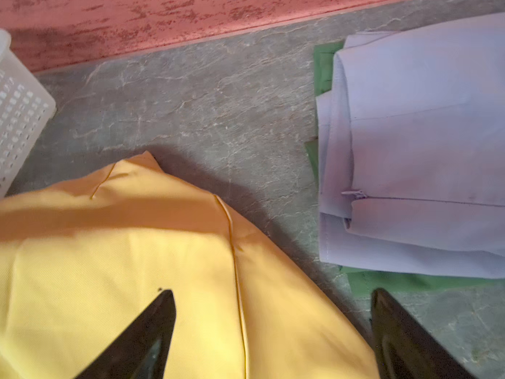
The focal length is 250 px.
Splitting the photo down the middle, which half would be wrong to throw away if the folded lavender skirt at (471, 143) is needed, left or right?

Right.

To grab the green skirt at (396, 282), should the gripper head left or right in the camera's view?

Right.

